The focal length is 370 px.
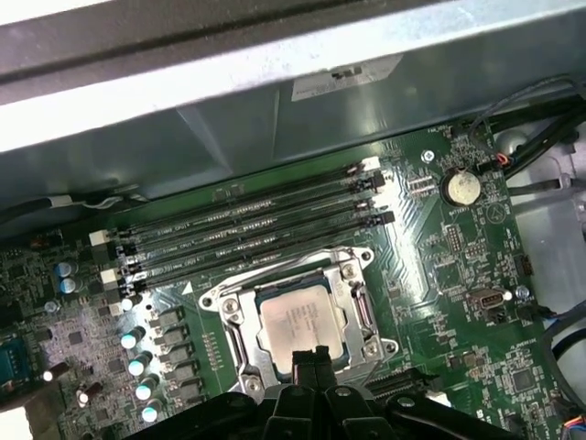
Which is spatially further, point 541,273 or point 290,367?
point 541,273

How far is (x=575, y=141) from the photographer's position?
235 millimetres

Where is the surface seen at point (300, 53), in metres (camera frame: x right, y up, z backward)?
(0.002, 0.028, -0.060)

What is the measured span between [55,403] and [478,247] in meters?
0.256

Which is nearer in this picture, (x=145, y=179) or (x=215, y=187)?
(x=145, y=179)

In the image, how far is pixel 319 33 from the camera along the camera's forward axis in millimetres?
60

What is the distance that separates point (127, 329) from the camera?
0.661 feet

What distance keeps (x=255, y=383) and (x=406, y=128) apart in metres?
0.167

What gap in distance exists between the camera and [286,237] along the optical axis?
0.207 m

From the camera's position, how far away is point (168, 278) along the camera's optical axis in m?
0.202

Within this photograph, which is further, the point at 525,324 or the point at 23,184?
the point at 525,324

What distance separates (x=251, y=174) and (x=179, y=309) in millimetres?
86

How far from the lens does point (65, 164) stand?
0.119 m

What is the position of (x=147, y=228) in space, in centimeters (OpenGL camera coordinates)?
(-7.9, -0.3, -20.1)

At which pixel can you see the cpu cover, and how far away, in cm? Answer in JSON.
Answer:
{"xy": [356, 303], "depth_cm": 20.5}

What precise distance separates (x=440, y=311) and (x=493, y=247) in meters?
0.050

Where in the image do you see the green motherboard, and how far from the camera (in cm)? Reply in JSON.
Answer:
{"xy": [458, 266], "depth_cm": 21.7}

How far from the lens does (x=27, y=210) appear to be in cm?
14.7

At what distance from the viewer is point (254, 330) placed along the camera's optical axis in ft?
0.658
